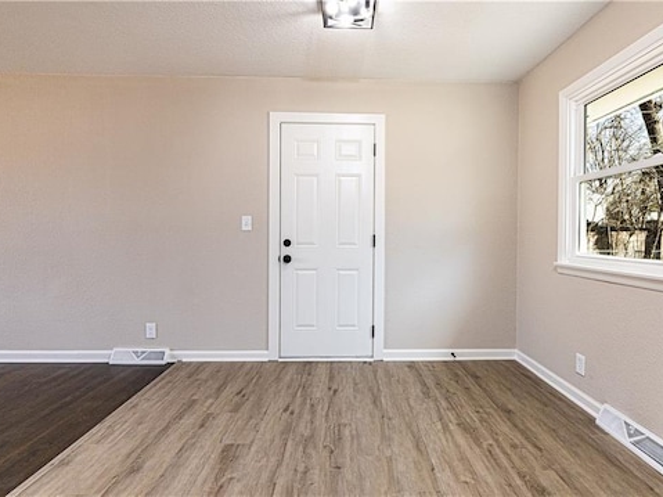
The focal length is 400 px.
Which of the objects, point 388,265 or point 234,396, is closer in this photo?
point 234,396

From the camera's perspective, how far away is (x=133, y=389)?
294 centimetres

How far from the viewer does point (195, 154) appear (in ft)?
11.6

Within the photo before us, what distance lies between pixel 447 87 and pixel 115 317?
351 cm

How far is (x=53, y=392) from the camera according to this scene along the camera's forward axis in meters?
2.93

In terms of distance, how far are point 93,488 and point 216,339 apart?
1789 mm

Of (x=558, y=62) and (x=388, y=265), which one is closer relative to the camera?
(x=558, y=62)

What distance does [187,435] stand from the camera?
2227mm

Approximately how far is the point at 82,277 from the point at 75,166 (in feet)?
3.11

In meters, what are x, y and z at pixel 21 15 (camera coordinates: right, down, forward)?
(-1.92, -1.45, 2.64)

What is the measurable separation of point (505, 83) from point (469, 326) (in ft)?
7.12

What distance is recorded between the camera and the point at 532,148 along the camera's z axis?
3.20 metres

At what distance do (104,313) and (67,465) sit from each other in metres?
1.82

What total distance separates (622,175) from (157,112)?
3521 mm

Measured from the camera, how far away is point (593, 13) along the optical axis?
2.30 m

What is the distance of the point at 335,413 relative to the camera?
2.45 meters

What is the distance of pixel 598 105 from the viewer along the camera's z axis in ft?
8.05

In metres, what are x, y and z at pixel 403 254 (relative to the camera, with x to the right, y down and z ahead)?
(0.65, 0.05, 3.52)

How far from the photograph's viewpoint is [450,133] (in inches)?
137

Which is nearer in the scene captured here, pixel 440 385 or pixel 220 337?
pixel 440 385

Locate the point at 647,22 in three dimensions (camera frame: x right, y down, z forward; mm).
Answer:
(1587, -1133, 1909)
